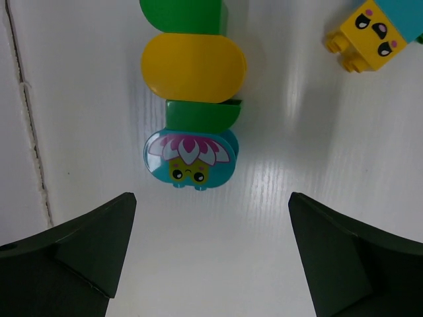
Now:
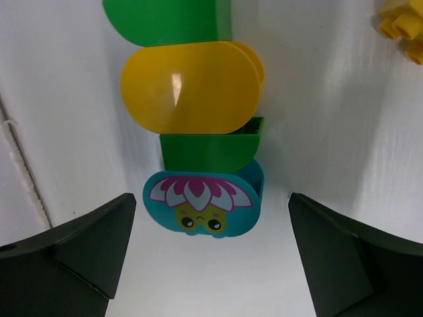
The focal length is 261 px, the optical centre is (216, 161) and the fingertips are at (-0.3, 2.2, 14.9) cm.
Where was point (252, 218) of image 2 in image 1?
[229, 171]
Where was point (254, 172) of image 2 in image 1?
[232, 141]
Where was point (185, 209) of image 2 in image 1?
[177, 163]
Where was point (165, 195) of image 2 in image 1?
[163, 150]
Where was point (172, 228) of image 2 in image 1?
[163, 179]
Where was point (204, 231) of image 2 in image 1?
[190, 182]
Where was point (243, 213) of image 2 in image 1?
[222, 167]
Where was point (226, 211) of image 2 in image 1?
[209, 165]
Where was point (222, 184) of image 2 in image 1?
[209, 142]
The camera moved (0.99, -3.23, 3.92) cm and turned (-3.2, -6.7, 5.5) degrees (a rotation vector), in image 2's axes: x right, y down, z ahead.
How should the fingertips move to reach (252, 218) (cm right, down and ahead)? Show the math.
Match in image 1: (229, 171)
Lens distortion: small
Without the rotation = (229, 171) rotated by (3.2, 6.7, -5.5) degrees = (260, 154)
Parallax in y = 154 − 218 = -64 px
Pixels from centre = 154 − 161 = -7 px
Depth = (focal length × move down − pixels from centre × move ahead) / parallax = (261 × (-3.23) − (-7) × 3.92) / (-64) = (-843.03 − (-27.44)) / (-64) = -815.59 / (-64) = 12.7 cm
Right of the camera = (x − centre x) × depth / focal length = (252 − 216) × 12.7 / 261 = 1.8 cm
Down from the camera = (y − centre y) × depth / focal length = (218 − 161) × 12.7 / 261 = 2.8 cm
From the fingertips = (right, down, depth) − fingertips = (1.8, 2.8, 12.7) − (-0.3, 2.2, 14.9) = (2.1, 0.6, -2.2) cm
Would closing now pinch that exact spot? maybe
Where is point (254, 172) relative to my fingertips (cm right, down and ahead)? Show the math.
Match in image 1: (232, 141)
Lens distortion: small
Without the rotation = (232, 141) rotated by (3.2, 6.7, -5.5) degrees = (260, 123)
Parallax in y = 123 − 172 = -49 px
Pixels from centre = 123 − 161 = -38 px
Depth = (focal length × move down − pixels from centre × move ahead) / parallax = (261 × (-3.23) − (-38) × 3.92) / (-49) = (-843.03 − (-148.96)) / (-49) = -694.07 / (-49) = 14.2 cm
Right of the camera = (x − centre x) × depth / focal length = (254 − 216) × 14.2 / 261 = 2.1 cm
Down from the camera = (y − centre y) × depth / focal length = (172 − 161) × 14.2 / 261 = 0.6 cm
From the fingertips = (right, down, depth) − fingertips = (2.1, 0.6, 14.2) − (-0.3, 2.2, 14.9) = (2.4, -1.6, -0.7) cm
Would closing now pinch that exact spot? maybe
